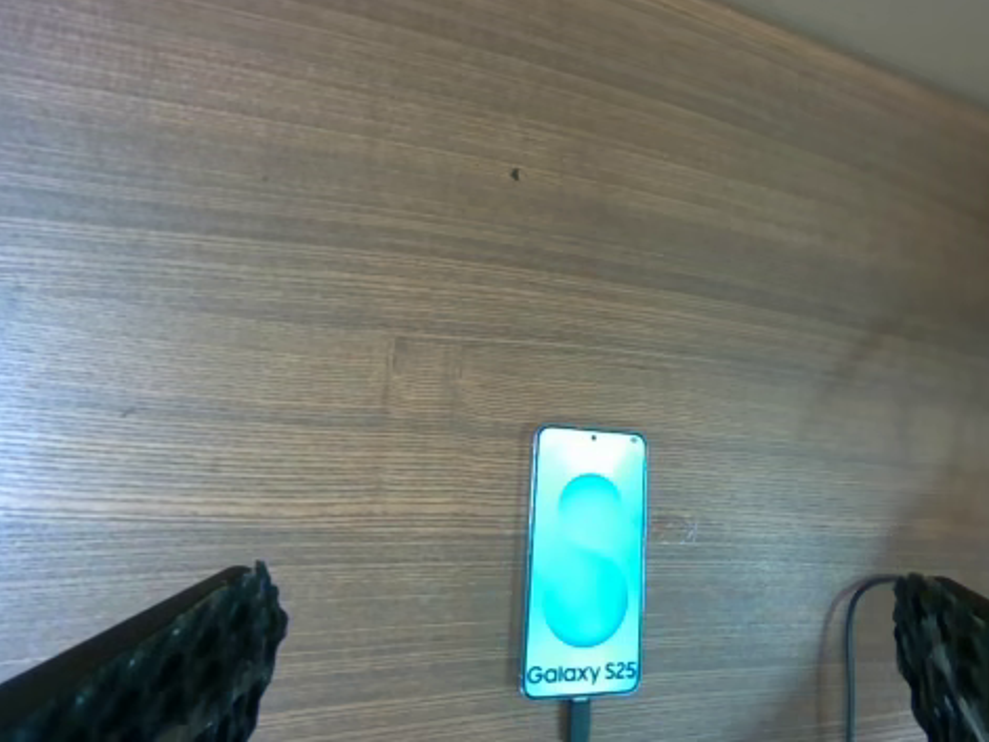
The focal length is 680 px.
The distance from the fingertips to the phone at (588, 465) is 11.6 inches.
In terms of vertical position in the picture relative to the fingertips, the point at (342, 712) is further down.
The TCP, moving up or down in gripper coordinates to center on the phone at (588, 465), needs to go 5.9 inches down.
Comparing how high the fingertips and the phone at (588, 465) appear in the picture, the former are lower.
